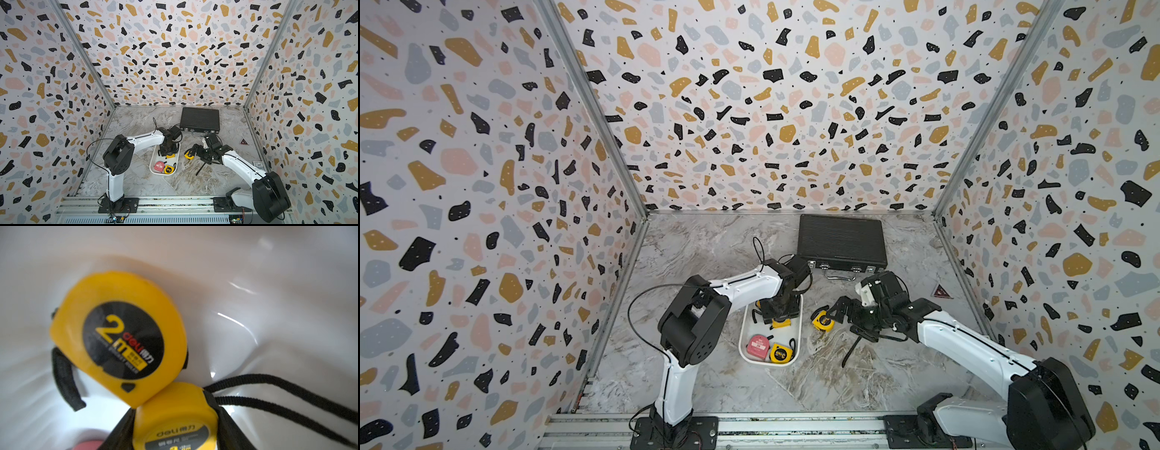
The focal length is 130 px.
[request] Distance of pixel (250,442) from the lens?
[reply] 6 cm
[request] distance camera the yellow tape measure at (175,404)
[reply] 7 cm
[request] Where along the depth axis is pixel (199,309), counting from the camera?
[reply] 8 cm
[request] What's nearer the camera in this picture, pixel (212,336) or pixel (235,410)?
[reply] pixel (212,336)
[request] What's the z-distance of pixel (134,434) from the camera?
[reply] 7 cm
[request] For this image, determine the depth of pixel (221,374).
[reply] 10 cm
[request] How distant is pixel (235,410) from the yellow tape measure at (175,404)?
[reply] 7 cm
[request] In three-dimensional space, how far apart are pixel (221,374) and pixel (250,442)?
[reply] 4 cm
